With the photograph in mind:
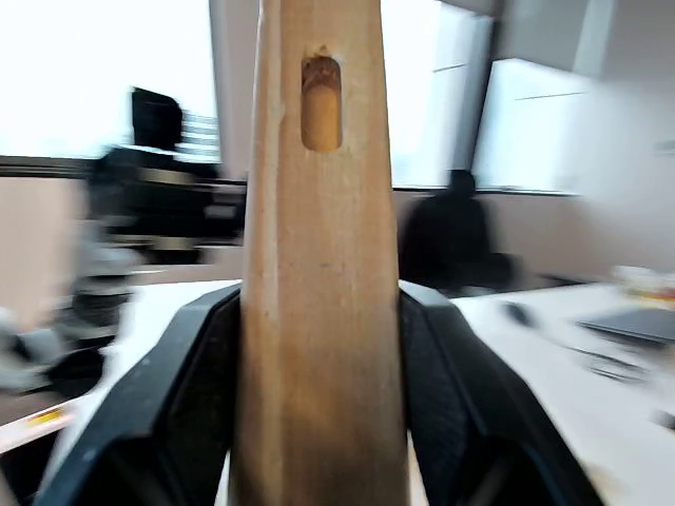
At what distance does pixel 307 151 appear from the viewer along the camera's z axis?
0.271 ft

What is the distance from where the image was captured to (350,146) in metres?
0.084

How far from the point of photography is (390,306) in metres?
0.078

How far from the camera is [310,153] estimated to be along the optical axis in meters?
0.083

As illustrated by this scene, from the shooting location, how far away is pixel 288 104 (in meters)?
0.084

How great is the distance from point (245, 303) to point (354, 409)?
0.117 ft

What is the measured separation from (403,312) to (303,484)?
0.144 feet

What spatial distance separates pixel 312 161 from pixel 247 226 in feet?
0.078

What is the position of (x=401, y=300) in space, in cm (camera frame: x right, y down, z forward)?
(1.7, 0.7, 7.9)

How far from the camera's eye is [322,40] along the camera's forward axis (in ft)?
0.286

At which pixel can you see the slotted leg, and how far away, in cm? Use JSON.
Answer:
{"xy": [319, 211], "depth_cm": 8.0}

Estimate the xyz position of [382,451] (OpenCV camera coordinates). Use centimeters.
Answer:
(1.1, 4.0, 7.2)

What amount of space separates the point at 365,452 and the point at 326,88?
9.2 centimetres

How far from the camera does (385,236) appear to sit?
0.082 meters

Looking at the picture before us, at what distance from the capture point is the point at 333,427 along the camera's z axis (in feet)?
0.235
